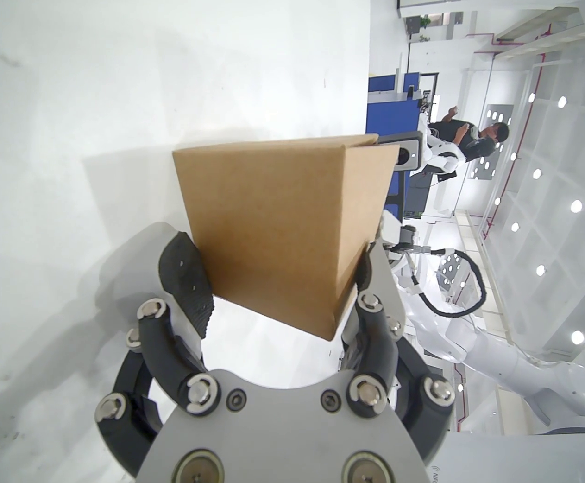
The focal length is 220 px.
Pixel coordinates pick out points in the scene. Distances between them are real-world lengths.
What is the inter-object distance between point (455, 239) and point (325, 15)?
7255 millimetres

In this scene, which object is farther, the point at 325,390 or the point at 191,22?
the point at 191,22

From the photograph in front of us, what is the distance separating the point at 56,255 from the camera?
66 mm

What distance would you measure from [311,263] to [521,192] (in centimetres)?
745.4

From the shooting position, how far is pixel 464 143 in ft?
6.713

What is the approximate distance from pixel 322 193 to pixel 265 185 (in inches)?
0.89

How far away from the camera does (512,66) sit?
4523mm

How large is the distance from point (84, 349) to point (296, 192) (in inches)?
3.97

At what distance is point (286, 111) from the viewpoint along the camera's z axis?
0.618 feet

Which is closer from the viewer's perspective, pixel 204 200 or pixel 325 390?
pixel 325 390

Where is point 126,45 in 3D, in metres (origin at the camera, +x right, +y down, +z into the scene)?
(-0.061, -0.073, 0.074)

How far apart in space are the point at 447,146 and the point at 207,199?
8.527 ft

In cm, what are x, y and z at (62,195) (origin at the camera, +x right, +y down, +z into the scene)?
(-7.5, -1.5, 6.5)

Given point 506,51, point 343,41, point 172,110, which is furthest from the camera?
point 506,51

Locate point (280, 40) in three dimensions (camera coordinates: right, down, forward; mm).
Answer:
(-9, -153, 164)

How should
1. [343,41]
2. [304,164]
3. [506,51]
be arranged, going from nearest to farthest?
[304,164] < [343,41] < [506,51]

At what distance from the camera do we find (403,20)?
14.960 ft

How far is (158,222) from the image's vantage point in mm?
99

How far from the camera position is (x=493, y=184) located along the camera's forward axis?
5486mm

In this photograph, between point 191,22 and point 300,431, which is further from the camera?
point 191,22

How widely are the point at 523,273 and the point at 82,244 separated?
7.162 metres

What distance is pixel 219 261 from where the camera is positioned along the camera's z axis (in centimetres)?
11.6

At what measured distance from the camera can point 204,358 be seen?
14.2 centimetres
